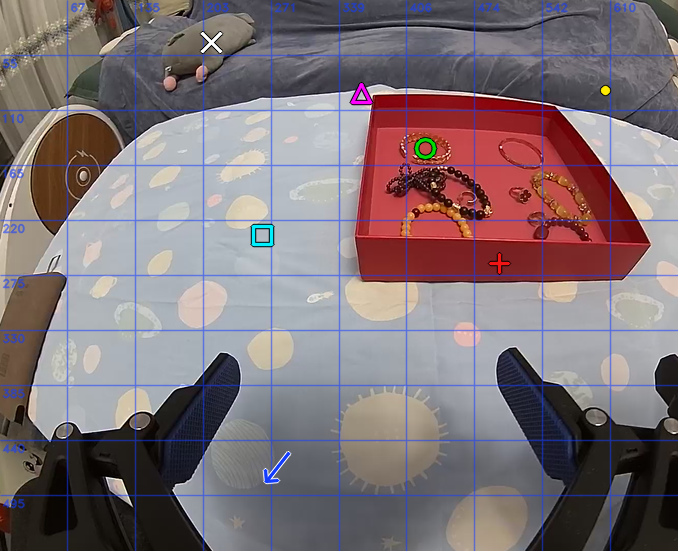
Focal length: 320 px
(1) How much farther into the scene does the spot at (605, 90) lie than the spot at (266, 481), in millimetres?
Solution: 429 mm
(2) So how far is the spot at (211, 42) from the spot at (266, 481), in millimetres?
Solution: 1168 mm
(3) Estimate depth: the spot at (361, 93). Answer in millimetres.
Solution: 451 mm
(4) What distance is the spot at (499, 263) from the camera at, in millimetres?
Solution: 201 mm
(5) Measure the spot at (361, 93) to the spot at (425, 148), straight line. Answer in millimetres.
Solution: 201 mm
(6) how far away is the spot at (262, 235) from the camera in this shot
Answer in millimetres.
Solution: 286 mm
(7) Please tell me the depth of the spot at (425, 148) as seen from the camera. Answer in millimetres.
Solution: 333 mm
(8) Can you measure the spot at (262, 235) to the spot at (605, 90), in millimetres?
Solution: 1089 mm
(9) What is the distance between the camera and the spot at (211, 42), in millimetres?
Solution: 789 mm
